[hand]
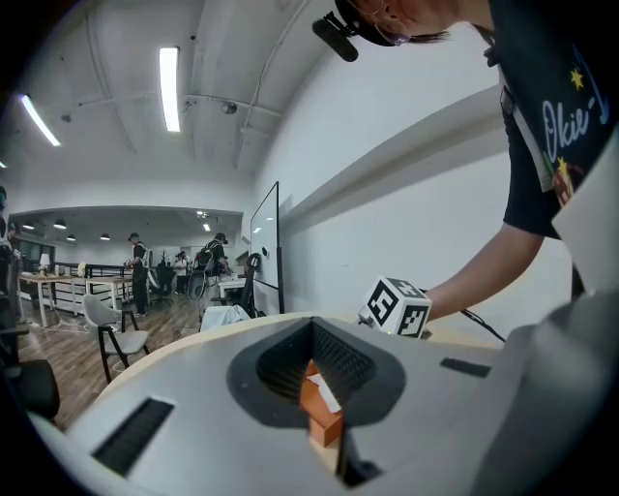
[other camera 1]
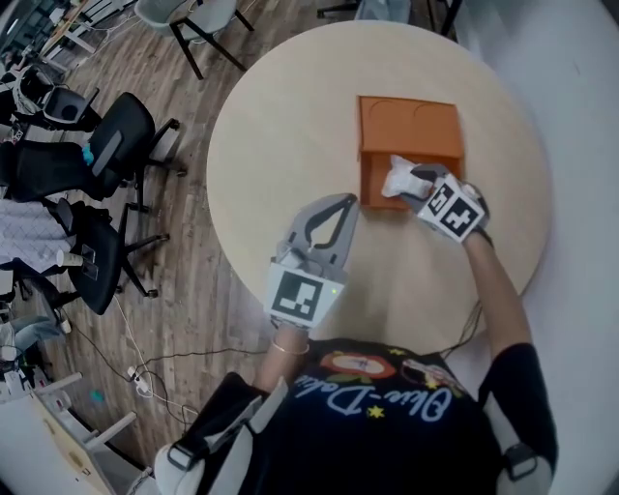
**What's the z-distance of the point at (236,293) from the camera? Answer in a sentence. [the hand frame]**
Looking through the camera, the point at (236,293) is about 7.9 feet away.

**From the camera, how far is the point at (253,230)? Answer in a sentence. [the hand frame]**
The z-distance from the camera to the point at (253,230) is 6.4 feet.

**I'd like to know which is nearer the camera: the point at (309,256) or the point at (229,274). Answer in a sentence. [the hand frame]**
Of the two, the point at (309,256) and the point at (229,274), the one nearest the camera is the point at (309,256).

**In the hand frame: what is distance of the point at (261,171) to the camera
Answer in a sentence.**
Along the camera's viewing axis, the point at (261,171) is 7.8 feet out.

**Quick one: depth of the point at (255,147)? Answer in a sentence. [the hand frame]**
The distance between the lens and the point at (255,147) is 7.5 feet.

